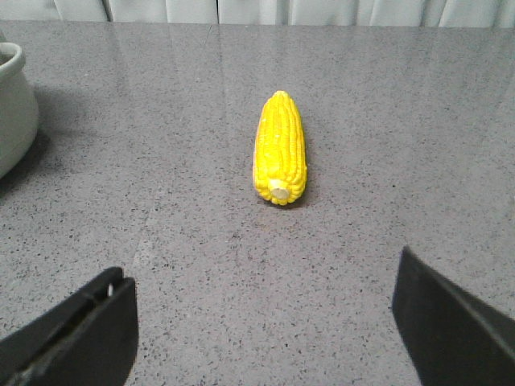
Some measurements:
With the gripper as reference, the corn near [279, 170] sits to the right.
The camera depth at the corn near [279, 170] is 35.3 cm.
